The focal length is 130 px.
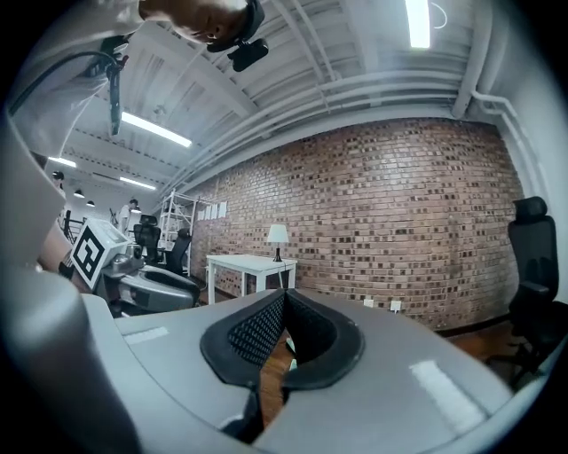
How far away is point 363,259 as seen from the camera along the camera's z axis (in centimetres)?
111.9

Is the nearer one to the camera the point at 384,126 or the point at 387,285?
the point at 387,285

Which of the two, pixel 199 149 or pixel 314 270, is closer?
pixel 314 270

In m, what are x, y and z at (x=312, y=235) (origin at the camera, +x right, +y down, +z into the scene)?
(0.270, 0.119, 1.402)

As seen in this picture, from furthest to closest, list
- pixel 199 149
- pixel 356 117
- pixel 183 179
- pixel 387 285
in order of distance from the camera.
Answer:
pixel 183 179
pixel 199 149
pixel 356 117
pixel 387 285

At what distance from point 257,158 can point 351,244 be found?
1892 millimetres

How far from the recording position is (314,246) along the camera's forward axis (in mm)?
1374

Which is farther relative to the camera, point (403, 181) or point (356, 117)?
point (356, 117)

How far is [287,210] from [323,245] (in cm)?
59.2

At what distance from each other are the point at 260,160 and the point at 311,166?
90.2 cm

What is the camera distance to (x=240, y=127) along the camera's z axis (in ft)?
5.323

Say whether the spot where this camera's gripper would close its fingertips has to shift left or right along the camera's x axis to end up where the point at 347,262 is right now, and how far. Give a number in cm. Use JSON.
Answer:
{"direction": "right", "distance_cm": 57.9}

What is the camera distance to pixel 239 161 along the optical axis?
2.257m

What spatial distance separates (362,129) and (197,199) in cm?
353.6

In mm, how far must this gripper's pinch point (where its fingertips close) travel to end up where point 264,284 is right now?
947

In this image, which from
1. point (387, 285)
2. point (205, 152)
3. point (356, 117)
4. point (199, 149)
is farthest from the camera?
point (199, 149)

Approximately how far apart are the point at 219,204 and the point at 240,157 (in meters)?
0.969

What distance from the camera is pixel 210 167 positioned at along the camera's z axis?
279.8 cm

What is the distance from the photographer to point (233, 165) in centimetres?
234.0

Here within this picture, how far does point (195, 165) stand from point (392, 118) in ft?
11.920

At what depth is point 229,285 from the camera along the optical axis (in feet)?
6.266

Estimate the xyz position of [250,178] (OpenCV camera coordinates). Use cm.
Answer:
(-58.6, -72.9, 202.8)

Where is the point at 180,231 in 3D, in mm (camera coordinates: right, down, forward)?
(-1847, 132, 1947)

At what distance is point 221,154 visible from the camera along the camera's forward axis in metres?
2.185

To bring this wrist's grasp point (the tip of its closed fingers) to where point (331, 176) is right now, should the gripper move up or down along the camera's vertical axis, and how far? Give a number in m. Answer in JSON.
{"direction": "up", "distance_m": 0.579}

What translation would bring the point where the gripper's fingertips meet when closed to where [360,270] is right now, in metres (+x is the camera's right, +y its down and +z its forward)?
(0.687, 0.381, 1.006)

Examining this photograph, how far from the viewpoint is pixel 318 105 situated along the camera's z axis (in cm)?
134.1
